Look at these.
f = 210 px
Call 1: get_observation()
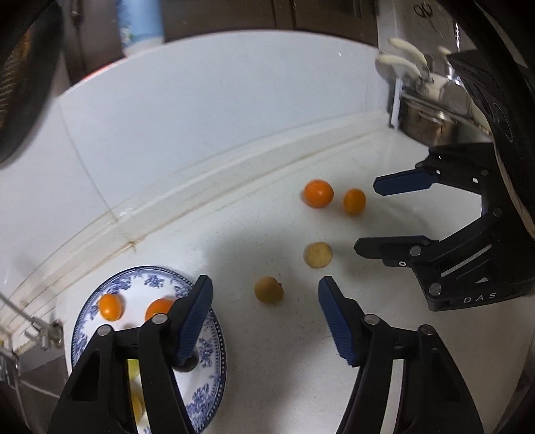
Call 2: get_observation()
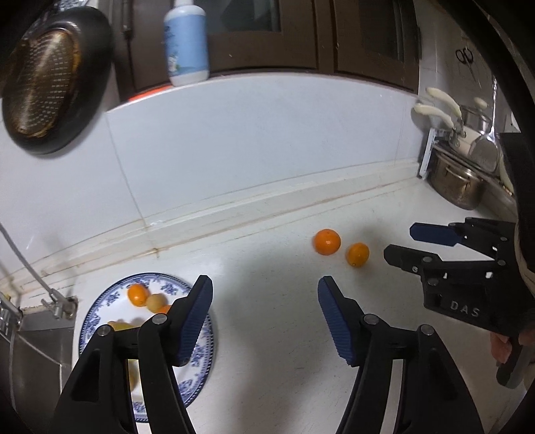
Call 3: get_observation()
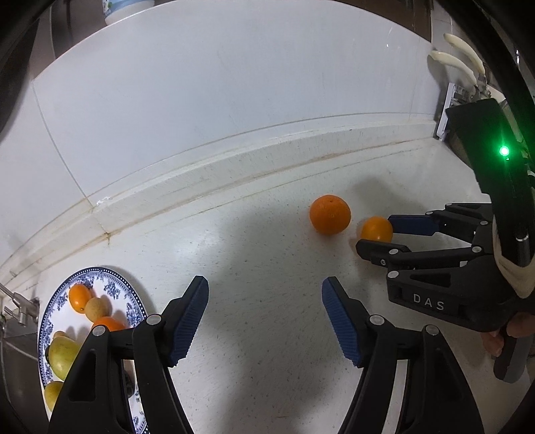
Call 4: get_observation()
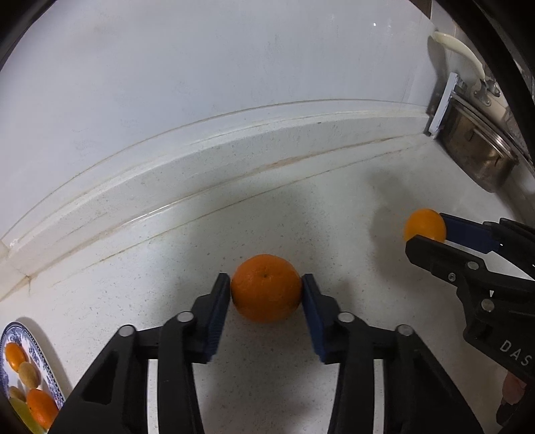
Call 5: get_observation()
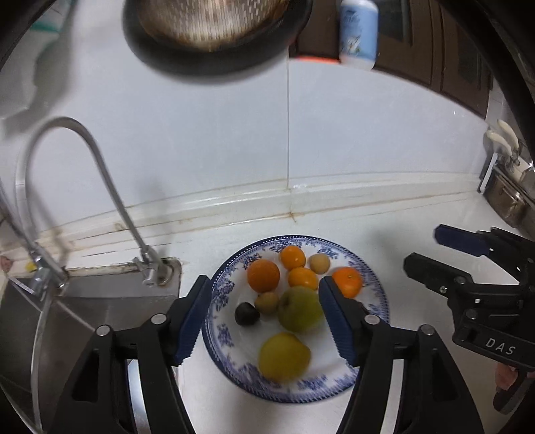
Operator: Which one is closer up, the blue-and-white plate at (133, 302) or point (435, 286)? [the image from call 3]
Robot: Comparing how far the blue-and-white plate at (133, 302) and point (435, 286) are from the camera, the nearer is point (435, 286).
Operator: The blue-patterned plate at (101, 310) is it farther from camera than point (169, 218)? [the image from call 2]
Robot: no
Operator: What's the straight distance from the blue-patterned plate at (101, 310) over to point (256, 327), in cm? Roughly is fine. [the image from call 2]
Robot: The estimated distance from point (256, 327) to the blue-patterned plate at (101, 310) is 24 centimeters.
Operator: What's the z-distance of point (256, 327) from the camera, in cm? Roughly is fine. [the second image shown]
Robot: Point (256, 327) lies at roughly 22 centimeters from the camera.
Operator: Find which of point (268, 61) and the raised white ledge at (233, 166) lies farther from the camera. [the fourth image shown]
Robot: Out of point (268, 61) and the raised white ledge at (233, 166), the one further from the camera is the raised white ledge at (233, 166).
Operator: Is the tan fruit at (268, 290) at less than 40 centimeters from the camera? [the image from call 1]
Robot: yes
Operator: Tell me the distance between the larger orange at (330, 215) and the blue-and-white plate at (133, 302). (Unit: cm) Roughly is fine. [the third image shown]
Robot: The distance separating the larger orange at (330, 215) and the blue-and-white plate at (133, 302) is roughly 20 centimeters.
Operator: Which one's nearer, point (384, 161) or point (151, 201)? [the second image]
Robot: In the depth comparison of point (384, 161) and point (151, 201), the closer one is point (151, 201).
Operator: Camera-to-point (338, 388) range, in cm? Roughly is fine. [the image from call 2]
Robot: The camera sees point (338, 388) at a depth of 16 centimeters.
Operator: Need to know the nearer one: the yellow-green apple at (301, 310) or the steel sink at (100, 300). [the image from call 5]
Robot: Between the yellow-green apple at (301, 310) and the steel sink at (100, 300), the lens is nearest to the yellow-green apple.
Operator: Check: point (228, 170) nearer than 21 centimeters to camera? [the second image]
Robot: no
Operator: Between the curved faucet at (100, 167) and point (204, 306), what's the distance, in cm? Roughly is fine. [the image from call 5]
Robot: Taking depth into account, the curved faucet at (100, 167) and point (204, 306) are 18 centimeters apart.
